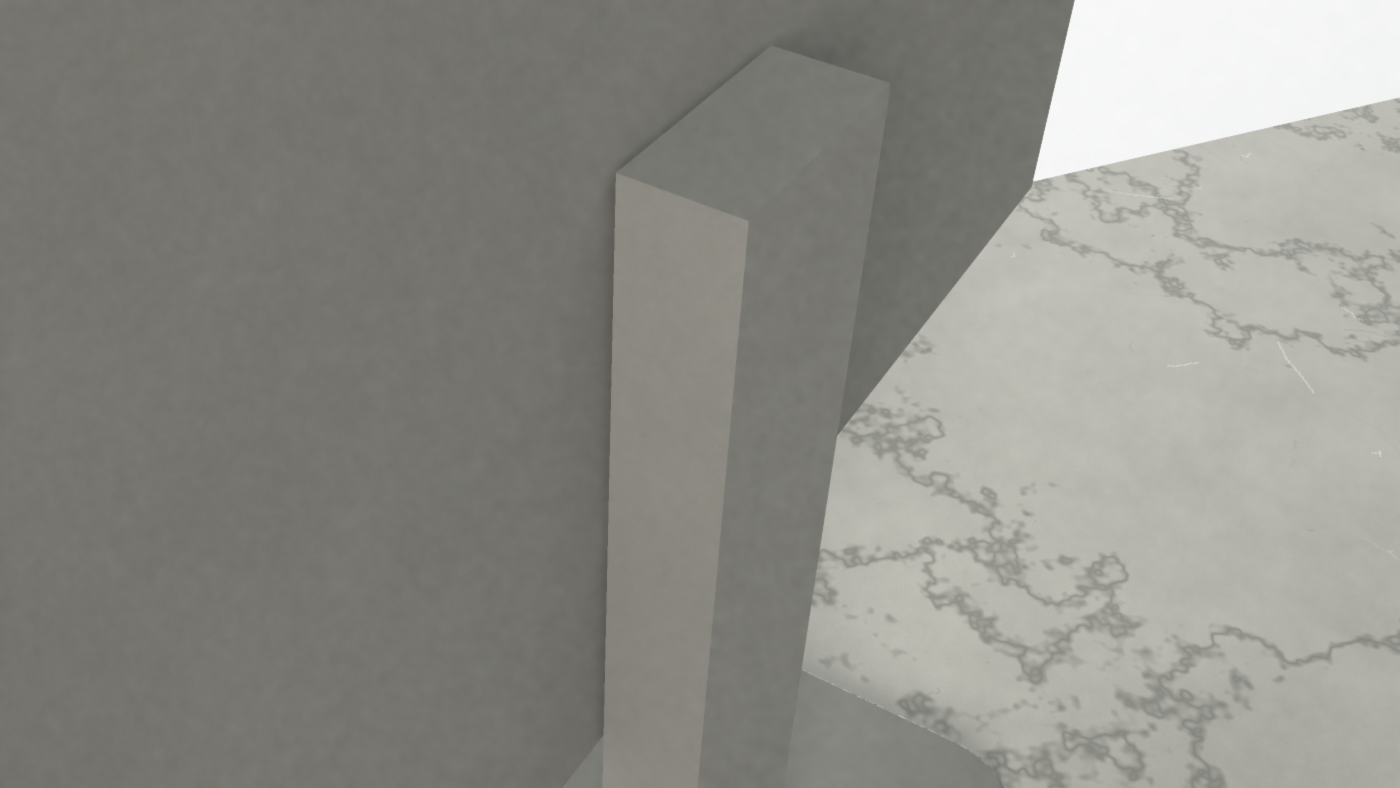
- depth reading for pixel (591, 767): 48cm.
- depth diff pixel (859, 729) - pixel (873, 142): 22cm.
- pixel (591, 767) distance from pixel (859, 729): 9cm.
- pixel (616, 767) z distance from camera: 35cm.
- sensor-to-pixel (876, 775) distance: 49cm.
